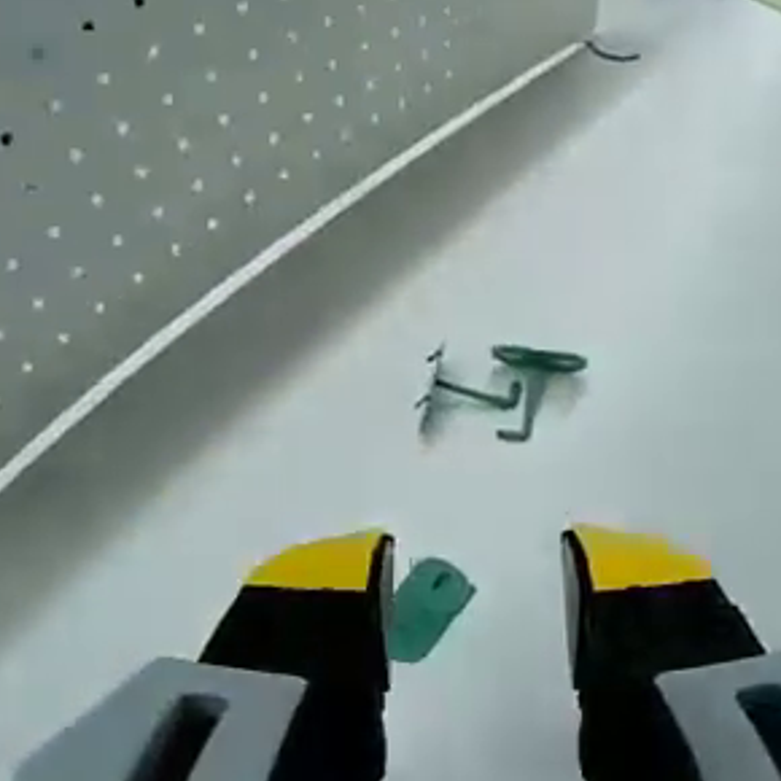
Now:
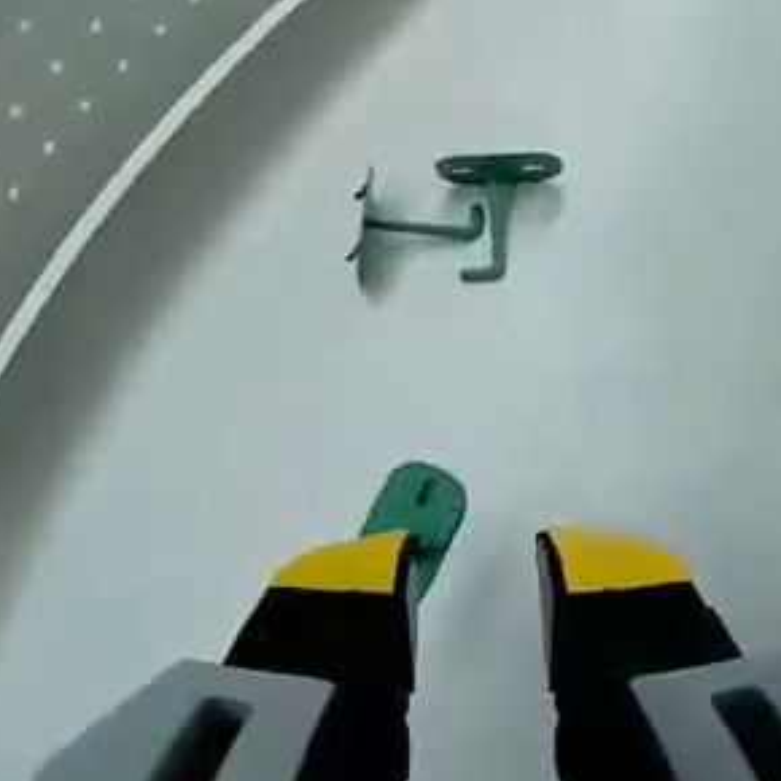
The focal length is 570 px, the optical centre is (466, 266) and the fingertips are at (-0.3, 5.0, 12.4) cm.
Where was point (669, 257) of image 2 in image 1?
[655, 444]
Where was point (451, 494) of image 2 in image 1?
[459, 585]
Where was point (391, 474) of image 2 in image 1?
[415, 567]
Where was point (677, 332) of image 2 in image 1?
[651, 500]
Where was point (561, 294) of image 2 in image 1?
[574, 462]
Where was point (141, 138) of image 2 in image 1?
[244, 252]
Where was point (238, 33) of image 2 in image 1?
[349, 184]
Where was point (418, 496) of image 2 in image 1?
[433, 584]
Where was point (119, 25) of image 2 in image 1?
[250, 154]
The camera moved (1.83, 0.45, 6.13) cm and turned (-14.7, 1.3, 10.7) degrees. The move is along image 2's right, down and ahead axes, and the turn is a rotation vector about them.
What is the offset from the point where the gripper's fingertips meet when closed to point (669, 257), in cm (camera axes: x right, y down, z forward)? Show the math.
Same point in image 1: (655, 444)
Lens distortion: too large to triangulate
Estimated depth ≈ 18.7 cm
Right of the camera ≈ 7.0 cm
Down from the camera ≈ -0.3 cm
Offset = (right, down, depth) - fingertips = (7.0, -0.3, 18.7) - (-0.3, 5.0, 12.4) = (7.3, -5.3, 6.3) cm
Would the fingertips close on that exact spot? no
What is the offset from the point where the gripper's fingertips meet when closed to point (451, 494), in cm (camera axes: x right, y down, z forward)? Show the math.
Same point in image 1: (459, 585)
Lens distortion: too large to triangulate
Estimated depth ≈ 15.2 cm
Right of the camera ≈ -0.4 cm
Down from the camera ≈ 6.4 cm
Offset = (right, down, depth) - fingertips = (-0.4, 6.4, 15.2) - (-0.3, 5.0, 12.4) = (-0.1, 1.4, 2.8) cm
Would the fingertips close on that exact spot? no
